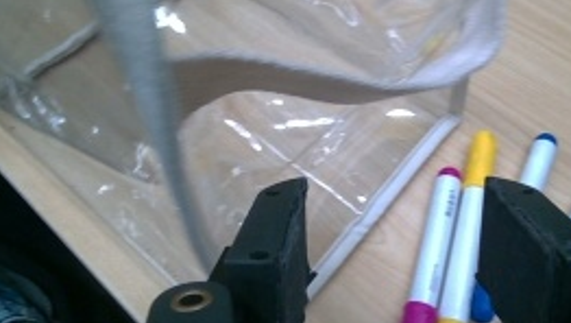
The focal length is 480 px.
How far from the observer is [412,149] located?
287 mm

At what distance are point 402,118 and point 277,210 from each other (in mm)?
236

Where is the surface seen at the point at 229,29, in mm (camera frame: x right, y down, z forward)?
(-40, -98, 366)

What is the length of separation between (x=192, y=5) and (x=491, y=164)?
254 mm

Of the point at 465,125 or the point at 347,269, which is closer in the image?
the point at 347,269

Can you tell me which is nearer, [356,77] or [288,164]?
[288,164]

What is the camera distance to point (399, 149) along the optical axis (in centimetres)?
29.4

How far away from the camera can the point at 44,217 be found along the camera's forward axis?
280mm

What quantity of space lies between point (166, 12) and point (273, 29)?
82 millimetres

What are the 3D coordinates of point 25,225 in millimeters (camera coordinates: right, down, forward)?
(-158, 40, 315)

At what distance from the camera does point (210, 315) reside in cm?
6.6

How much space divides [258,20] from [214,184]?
0.149m

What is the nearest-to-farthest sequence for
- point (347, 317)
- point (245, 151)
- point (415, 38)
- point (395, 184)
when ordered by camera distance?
point (347, 317) → point (395, 184) → point (245, 151) → point (415, 38)

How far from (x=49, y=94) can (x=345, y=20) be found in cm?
21.2

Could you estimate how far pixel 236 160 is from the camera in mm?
296

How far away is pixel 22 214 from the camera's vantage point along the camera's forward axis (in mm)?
317

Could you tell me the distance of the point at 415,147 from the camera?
0.294 metres

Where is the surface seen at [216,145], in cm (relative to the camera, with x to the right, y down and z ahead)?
(-4.1, -1.0, 30.3)

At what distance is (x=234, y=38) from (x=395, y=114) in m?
0.134

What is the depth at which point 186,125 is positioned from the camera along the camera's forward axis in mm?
314

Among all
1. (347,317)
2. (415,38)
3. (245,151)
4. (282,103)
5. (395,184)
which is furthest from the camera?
(415,38)

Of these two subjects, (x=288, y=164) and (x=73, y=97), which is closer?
(x=288, y=164)

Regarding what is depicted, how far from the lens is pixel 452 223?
0.249 m
